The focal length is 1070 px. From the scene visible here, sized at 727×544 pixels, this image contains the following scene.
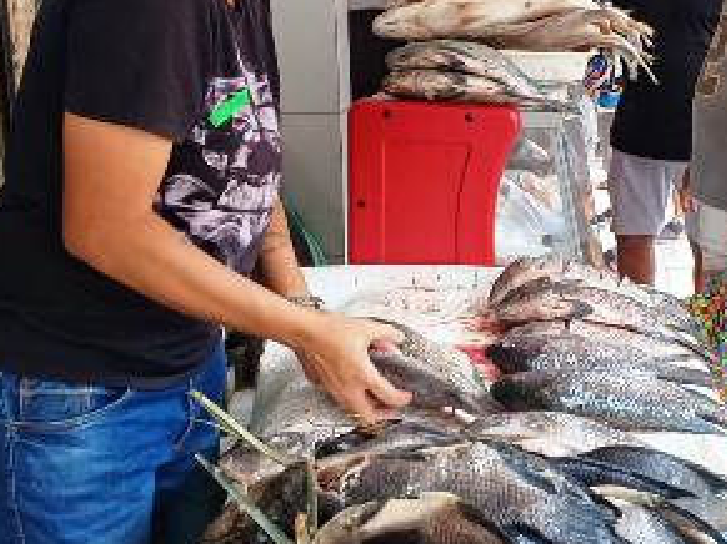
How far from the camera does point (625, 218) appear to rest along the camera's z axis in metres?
4.63

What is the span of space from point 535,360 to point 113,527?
763 mm

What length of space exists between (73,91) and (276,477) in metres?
0.57

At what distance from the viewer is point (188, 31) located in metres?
1.47

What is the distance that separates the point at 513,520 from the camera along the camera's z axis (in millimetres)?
1252

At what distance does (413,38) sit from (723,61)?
3.39ft

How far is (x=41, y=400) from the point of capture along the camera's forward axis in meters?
1.70

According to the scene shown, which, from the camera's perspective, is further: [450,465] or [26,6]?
[26,6]

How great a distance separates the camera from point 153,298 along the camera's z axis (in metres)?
1.55

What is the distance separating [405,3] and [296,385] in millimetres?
2027

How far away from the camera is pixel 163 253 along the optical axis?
1494 millimetres

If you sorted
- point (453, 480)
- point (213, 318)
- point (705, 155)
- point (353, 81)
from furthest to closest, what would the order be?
point (353, 81) → point (705, 155) → point (213, 318) → point (453, 480)

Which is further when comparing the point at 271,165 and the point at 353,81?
the point at 353,81

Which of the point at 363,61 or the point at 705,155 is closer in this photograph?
the point at 705,155

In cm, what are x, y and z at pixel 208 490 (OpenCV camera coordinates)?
(-26, 37, 186)

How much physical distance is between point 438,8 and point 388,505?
8.41ft

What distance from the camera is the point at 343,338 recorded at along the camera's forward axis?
158cm

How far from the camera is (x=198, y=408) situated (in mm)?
1894

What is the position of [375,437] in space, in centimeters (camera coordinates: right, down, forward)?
(2, 23, 151)

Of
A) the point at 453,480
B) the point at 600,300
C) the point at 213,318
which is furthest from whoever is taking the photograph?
the point at 600,300

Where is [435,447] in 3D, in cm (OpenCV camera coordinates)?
(10, 23, 139)

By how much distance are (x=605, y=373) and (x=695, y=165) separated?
1.77 metres

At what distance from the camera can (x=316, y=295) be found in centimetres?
245
